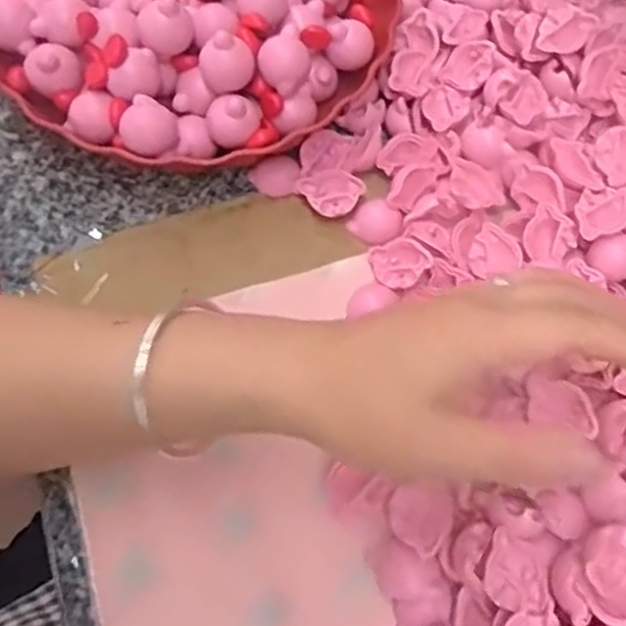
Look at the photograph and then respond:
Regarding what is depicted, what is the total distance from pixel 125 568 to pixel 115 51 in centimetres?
25.1

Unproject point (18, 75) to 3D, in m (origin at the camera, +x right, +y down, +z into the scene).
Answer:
(-0.154, -0.127, 0.386)

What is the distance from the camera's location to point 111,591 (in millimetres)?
347

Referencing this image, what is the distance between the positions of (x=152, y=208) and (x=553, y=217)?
0.739 ft

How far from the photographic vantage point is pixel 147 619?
34.0 centimetres

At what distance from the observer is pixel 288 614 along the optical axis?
34.0 centimetres

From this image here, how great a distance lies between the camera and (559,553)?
31.6cm

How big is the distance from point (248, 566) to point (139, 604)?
1.94 inches

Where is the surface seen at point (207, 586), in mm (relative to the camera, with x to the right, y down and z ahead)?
(-46, 122, 345)

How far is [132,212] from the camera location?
1.362ft

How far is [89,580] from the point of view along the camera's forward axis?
35.0 cm

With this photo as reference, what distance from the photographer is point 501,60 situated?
40.3cm

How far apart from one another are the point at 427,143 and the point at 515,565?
229mm

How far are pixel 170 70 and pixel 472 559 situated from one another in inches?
11.55

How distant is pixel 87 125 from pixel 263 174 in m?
0.097

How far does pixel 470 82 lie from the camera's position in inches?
16.12

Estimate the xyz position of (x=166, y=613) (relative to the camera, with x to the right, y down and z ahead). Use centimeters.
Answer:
(-6.3, 13.1, 34.0)

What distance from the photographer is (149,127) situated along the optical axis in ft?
1.230

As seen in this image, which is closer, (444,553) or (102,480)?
(444,553)
